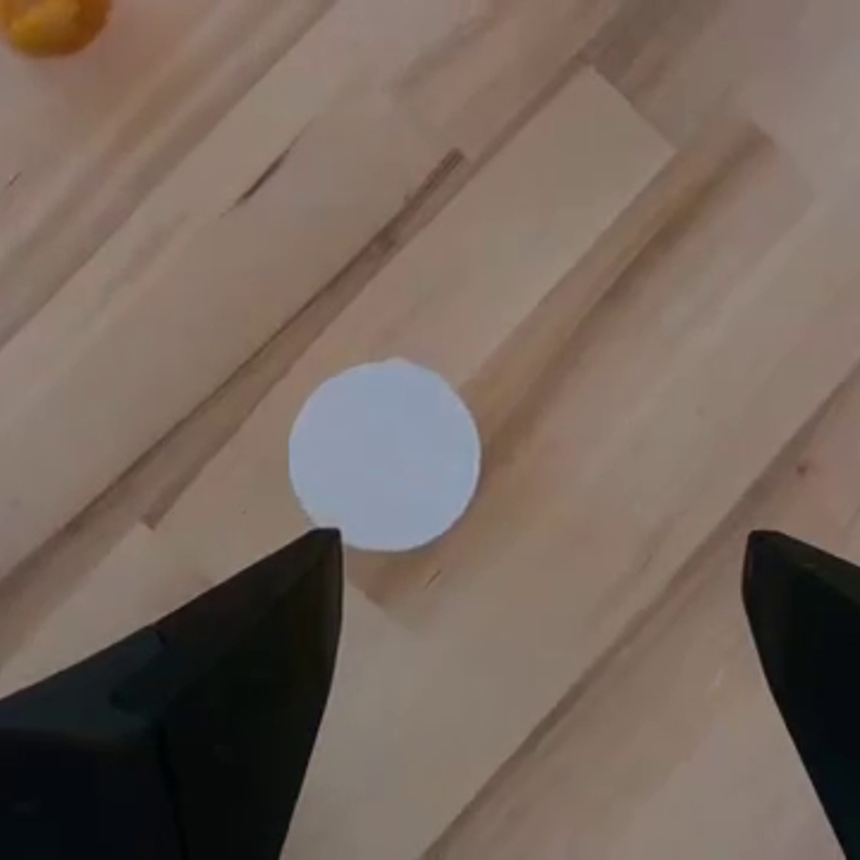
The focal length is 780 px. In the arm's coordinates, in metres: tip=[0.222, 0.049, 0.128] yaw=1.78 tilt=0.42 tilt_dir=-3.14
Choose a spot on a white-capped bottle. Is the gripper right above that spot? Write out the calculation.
White-capped bottle: at (385, 455)
Going straight down, the gripper lands at: (478, 524)
Error right in the image ≈ -0.027 m
Error up in the image ≈ 0.020 m
Image right, in the arm's axes = (cos(yaw), sin(yaw)) = (cos(1.78), sin(1.78)) = (-0.208, 0.978)
Image up, in the arm's axes = (-sin(yaw), cos(yaw)) = (-0.978, -0.208)
Move = error right × image right + error up × image up = -0.027 × (-0.208, 0.978) + 0.020 × (-0.978, -0.208) = (-0.014, -0.031) m
Target = tip + move = (0.222, 0.049) + (-0.014, -0.031) = (0.208, 0.018) m
Distance to move = √((-0.014)² + (-0.031)²) = 0.034 m
Lined up (within 0.02 m)? 0.034 ≥ 0.02, so no
